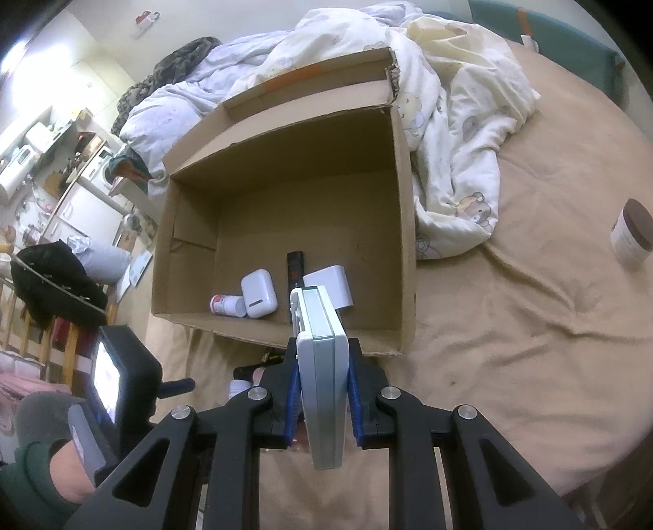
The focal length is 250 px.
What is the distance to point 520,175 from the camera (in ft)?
0.775

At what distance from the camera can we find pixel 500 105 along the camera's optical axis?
0.782 ft

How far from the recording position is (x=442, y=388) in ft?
0.639

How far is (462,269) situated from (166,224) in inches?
14.00

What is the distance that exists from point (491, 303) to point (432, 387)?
3.93 inches

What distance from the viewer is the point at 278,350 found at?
10.85 inches

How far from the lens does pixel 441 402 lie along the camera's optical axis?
189mm

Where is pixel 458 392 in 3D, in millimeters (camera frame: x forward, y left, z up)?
(187, -120, -98)

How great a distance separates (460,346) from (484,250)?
0.110m

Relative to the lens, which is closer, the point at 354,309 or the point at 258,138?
the point at 258,138

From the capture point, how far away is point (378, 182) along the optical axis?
0.864 feet

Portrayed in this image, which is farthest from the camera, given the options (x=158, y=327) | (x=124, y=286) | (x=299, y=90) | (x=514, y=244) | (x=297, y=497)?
(x=124, y=286)

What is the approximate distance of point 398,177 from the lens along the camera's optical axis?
149 millimetres

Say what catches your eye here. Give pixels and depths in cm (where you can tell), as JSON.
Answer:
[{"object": "cardboard box", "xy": [406, 228], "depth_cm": 15.1}, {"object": "crumpled white duvet", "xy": [457, 135], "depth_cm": 26.1}, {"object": "brown lid", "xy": [633, 232]}, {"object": "white block", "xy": [333, 283], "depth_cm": 24.9}, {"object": "white earbud case", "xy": [259, 294], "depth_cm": 29.3}, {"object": "small red-and-white bottle", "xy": [227, 305], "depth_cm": 30.4}]

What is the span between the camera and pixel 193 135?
296mm

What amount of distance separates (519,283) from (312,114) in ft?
0.856

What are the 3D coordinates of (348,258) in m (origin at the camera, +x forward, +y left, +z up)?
(0.269, -0.026, 0.026)

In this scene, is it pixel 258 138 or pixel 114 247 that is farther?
pixel 114 247
